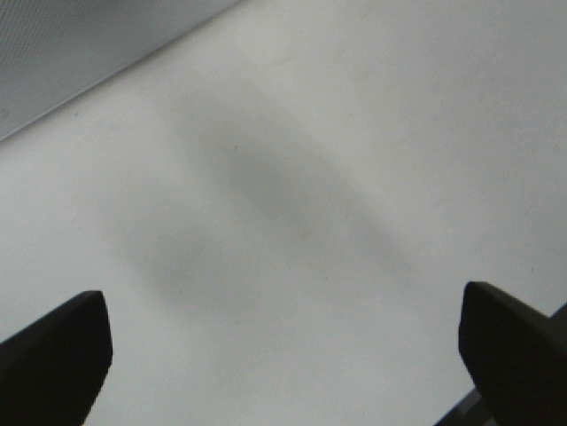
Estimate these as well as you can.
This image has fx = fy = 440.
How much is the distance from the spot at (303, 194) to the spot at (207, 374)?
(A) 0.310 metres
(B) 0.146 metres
B
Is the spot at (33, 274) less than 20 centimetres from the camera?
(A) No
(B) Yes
A
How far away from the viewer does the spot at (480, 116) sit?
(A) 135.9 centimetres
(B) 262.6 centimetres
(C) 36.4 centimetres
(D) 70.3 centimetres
C
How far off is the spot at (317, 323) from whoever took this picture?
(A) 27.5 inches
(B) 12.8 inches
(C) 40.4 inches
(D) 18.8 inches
B
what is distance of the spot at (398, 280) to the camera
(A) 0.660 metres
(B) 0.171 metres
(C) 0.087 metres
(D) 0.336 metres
D
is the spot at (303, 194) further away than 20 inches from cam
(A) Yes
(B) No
B
